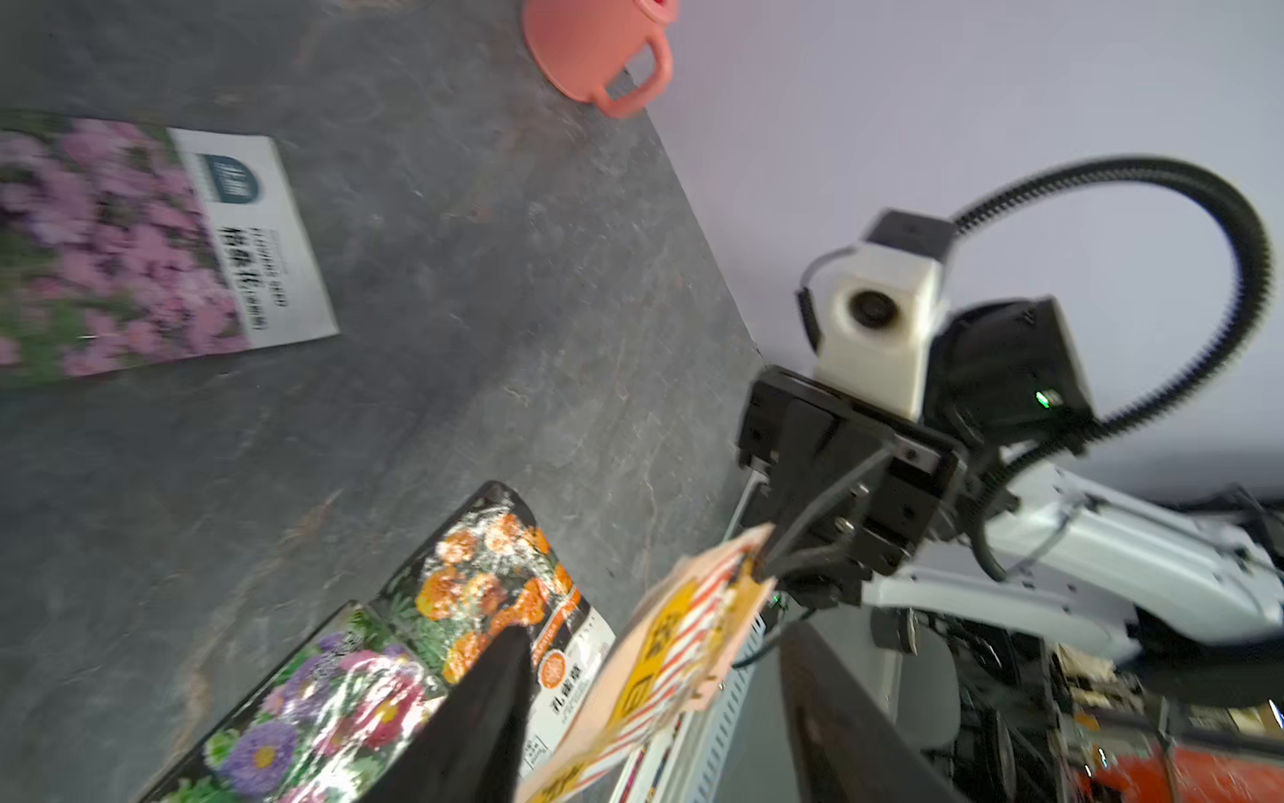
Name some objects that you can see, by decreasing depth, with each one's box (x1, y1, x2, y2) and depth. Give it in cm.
1. pink mug: [523, 0, 679, 118], 41.7 cm
2. flower seed packet: [371, 482, 614, 777], 32.0 cm
3. flower seed packet: [143, 603, 447, 803], 24.8 cm

